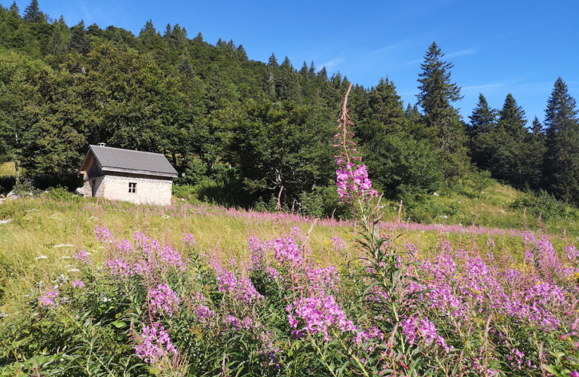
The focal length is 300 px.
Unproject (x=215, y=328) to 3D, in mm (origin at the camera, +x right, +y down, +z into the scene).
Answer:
(-677, 1287, 2760)

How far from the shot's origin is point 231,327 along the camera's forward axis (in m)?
2.59

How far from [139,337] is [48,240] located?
26.7ft

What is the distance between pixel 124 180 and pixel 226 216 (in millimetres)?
16616

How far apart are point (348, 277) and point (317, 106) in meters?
33.8

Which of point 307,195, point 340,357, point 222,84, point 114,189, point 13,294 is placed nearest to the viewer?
point 340,357

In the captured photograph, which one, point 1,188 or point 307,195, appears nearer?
point 307,195

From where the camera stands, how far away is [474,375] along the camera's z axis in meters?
2.19

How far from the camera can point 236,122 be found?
25.1 m

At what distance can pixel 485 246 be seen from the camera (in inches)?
377

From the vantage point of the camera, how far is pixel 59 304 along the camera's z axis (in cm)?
321

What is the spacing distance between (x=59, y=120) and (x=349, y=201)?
36774mm

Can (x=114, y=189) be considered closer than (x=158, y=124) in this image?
Yes

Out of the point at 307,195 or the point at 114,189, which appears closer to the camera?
the point at 307,195

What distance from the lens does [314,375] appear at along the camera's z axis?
6.70ft

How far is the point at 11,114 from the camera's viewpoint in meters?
27.9

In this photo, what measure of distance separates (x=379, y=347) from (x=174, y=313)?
1.96 meters

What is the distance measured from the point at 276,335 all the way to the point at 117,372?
154 centimetres

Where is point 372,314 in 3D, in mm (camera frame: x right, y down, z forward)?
(610, 925, 2195)

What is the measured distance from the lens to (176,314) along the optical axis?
2.94 meters

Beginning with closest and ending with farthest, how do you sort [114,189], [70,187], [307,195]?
[307,195] → [114,189] → [70,187]

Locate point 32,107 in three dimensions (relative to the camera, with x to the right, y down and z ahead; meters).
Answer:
(-24.34, -7.68, 28.42)

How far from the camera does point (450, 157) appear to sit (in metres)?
37.8
